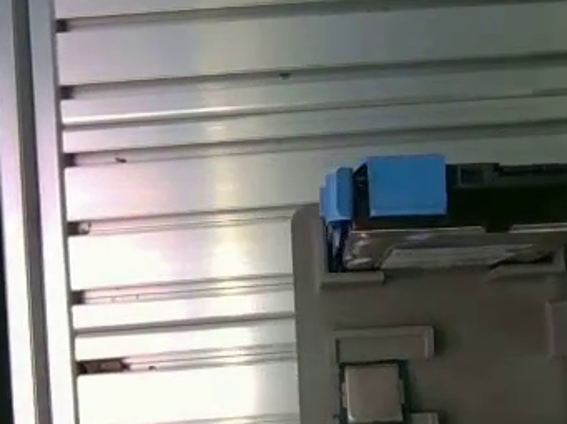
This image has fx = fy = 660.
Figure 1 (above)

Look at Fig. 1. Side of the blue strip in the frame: right.
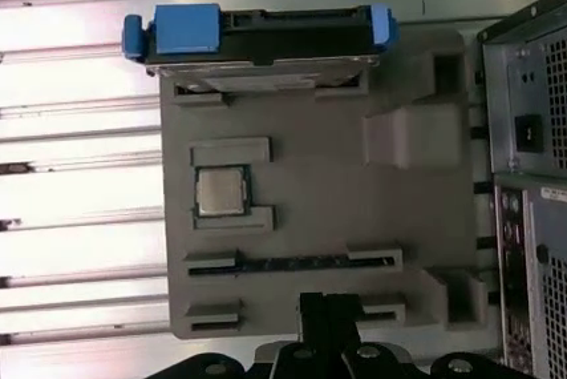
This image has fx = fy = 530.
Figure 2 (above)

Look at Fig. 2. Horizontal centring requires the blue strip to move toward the right.
